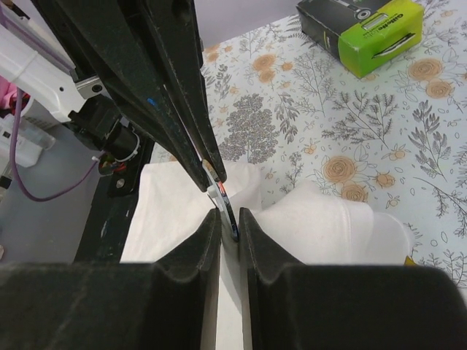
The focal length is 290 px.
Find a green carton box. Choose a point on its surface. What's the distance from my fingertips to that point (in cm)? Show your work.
Where the fingertips would meet: at (231, 215), depth ~ 14.9 cm
Green carton box: at (363, 33), depth ~ 39.0 cm
Forward = object depth - fingertip depth = 39.0 - 14.9 = 24.1 cm
Right of the fingertips ~ 18.0 cm
Down from the fingertips ~ -21.9 cm
Straight-line distance = sqrt(forward**2 + right**2 + down**2) = sqrt(24.1**2 + 18.0**2 + (-21.9)**2) = 37.2 cm
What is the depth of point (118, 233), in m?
0.49
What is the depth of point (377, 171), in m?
0.34
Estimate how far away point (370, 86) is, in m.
0.41
